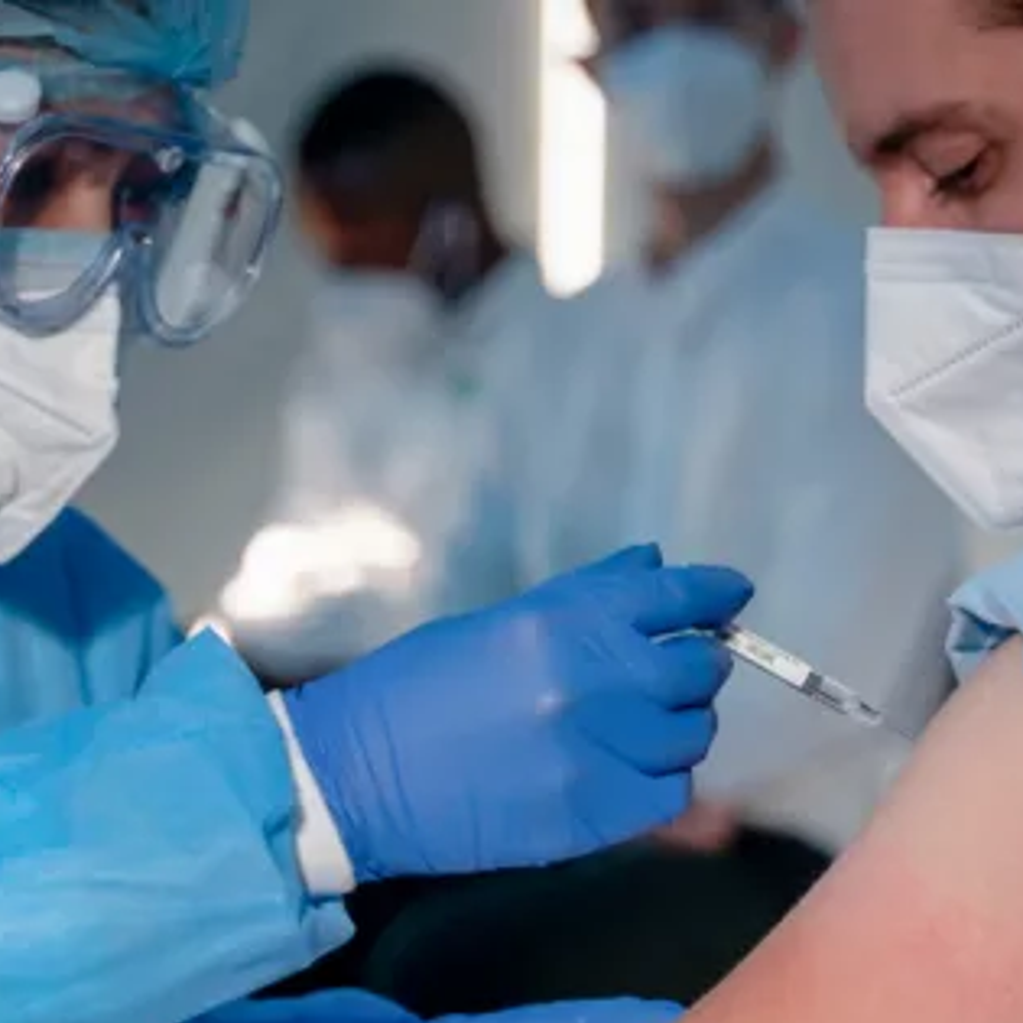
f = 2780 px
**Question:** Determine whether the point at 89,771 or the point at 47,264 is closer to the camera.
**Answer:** The point at 89,771

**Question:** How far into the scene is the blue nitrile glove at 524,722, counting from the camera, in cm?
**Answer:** Approximately 91.5 cm

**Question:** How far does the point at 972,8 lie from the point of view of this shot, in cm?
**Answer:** Approximately 91.4 cm

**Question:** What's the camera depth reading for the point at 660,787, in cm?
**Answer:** Approximately 93.9 cm

